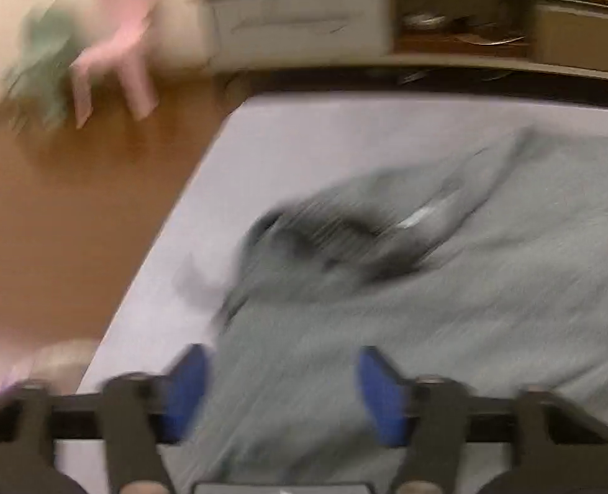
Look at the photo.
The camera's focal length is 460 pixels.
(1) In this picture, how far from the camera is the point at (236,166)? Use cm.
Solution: 43.0
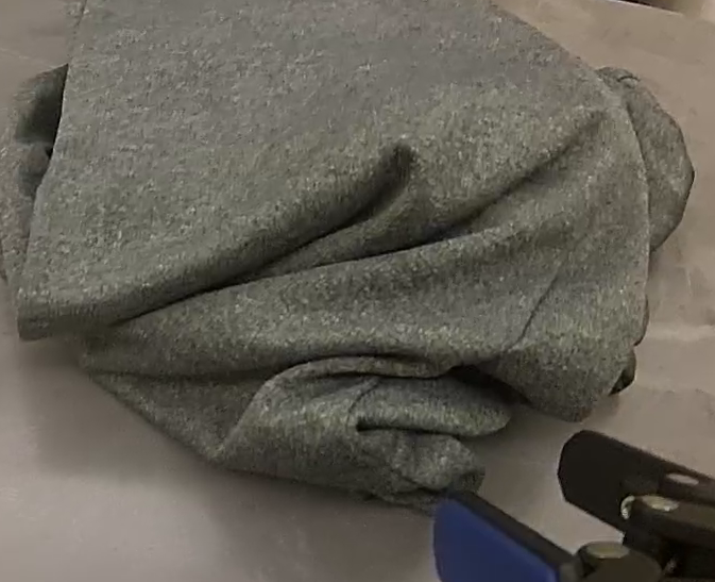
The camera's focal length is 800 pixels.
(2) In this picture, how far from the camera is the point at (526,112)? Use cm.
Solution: 24.8
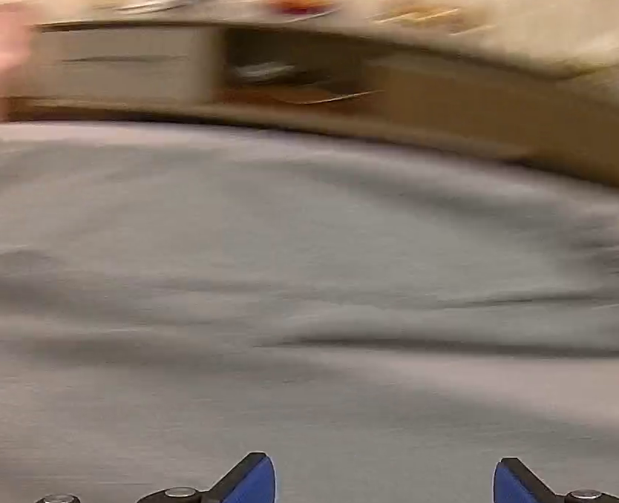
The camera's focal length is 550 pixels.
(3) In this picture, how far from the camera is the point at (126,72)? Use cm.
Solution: 157.8
